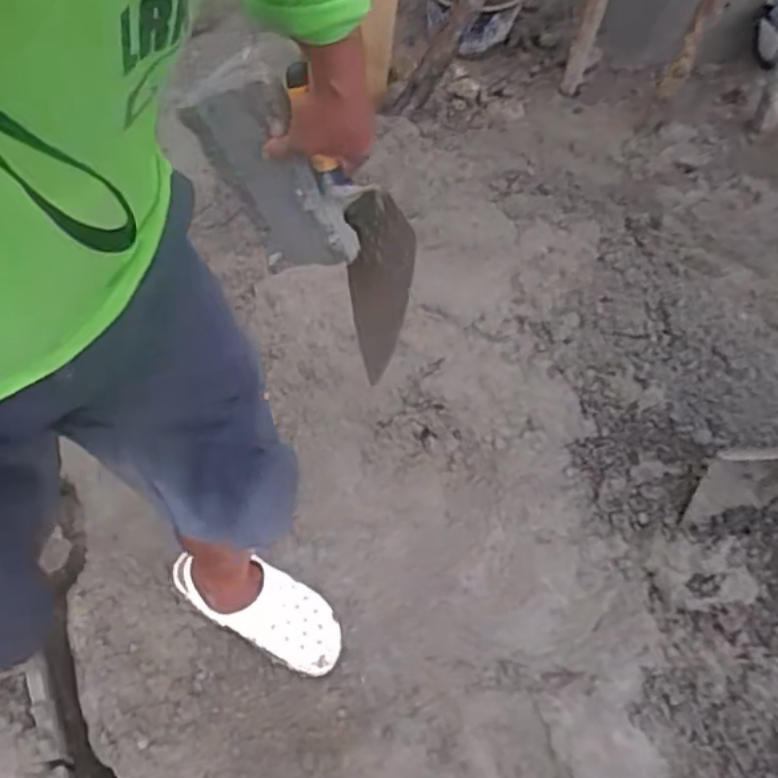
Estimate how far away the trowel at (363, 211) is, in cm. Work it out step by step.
Endpoints: (300, 61), (385, 372)
Actual span ≈ 32.5 cm
Span in pixels = √((385 - 300)² + (372 - 61)²) = 322 px
Focal length ≈ 750 px
Depth = focal length × actual span / span in pixels = 750 × 32.5 / 322 = 75.7 cm
